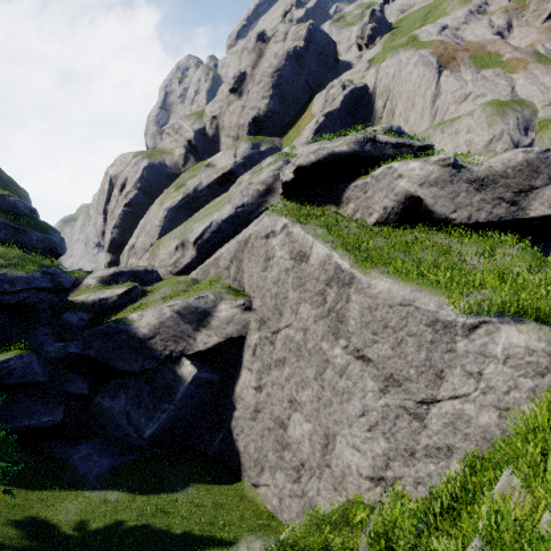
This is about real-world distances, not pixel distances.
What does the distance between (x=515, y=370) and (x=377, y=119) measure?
41.7 metres

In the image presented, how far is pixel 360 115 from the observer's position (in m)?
51.2

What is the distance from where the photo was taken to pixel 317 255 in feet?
77.1

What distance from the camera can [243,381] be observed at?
29655mm

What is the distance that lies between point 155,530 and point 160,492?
3469 millimetres

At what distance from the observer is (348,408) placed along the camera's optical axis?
65.8 feet

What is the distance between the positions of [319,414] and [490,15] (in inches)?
2410

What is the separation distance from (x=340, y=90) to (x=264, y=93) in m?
16.6

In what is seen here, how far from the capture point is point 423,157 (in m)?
25.1

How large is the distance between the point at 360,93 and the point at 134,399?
137ft

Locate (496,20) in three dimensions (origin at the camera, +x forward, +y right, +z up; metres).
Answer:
(57.62, 27.70, 32.31)

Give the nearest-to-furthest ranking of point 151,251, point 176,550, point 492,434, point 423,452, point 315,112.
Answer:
point 492,434
point 423,452
point 176,550
point 151,251
point 315,112

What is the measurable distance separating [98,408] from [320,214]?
70.4 ft

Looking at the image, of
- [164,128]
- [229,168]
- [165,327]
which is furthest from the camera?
[164,128]

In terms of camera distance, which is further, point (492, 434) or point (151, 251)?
point (151, 251)

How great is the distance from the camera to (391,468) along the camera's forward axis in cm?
1832

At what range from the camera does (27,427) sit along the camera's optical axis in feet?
82.5

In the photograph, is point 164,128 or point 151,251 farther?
point 164,128

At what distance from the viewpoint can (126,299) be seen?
31762 millimetres

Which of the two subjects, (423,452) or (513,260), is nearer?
(423,452)

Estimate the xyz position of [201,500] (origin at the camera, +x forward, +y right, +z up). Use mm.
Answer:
(25477, -4653, -13964)

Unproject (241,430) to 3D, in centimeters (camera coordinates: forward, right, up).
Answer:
(2911, -249, -1084)

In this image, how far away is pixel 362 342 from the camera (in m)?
19.7
